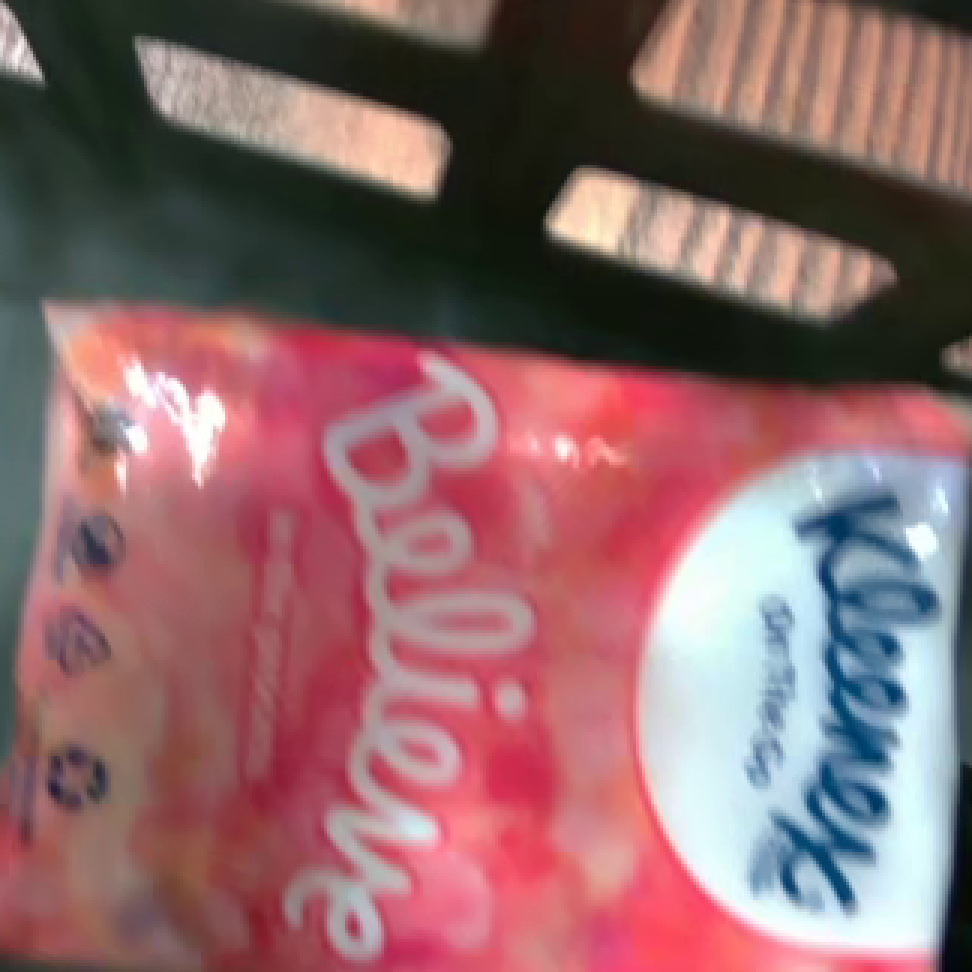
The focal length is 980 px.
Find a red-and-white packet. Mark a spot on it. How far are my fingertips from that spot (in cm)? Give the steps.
Where the fingertips would meet: pixel (336, 778), depth ≈ 9.5 cm
Red-and-white packet: pixel (496, 613), depth ≈ 7.1 cm
Forward = object depth - fingertip depth = 7.1 - 9.5 = -2.4 cm
Right of the fingertips ≈ 1.2 cm
Down from the fingertips ≈ -2.1 cm
Total distance = √(forward² + right² + down²) = √((-2.4)² + 1.2² + (-2.1)²) = 3.4 cm
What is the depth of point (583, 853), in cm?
7.0
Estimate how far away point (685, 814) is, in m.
0.069
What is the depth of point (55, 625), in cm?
7.2
